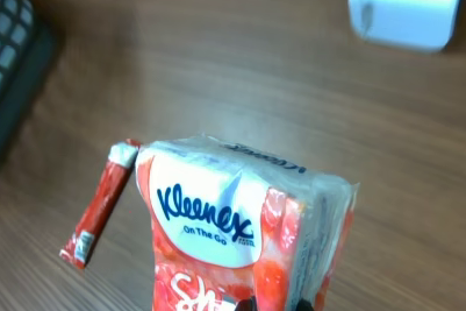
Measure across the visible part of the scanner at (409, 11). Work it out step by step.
Actual size: about 9.1 cm
Edges: (349, 11), (458, 11)
Apparent size = 458 - 349 = 109 px
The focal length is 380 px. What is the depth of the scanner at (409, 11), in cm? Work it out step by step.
Depth = focal length * actual size / apparent size = 380 * 9.1 / 109 = 31.7 cm
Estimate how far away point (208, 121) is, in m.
0.41
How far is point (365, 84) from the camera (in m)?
0.36
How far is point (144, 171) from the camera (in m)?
0.10
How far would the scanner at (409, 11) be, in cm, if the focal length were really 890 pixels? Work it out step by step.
Depth = focal length * actual size / apparent size = 890 * 9.1 / 109 = 74.3 cm
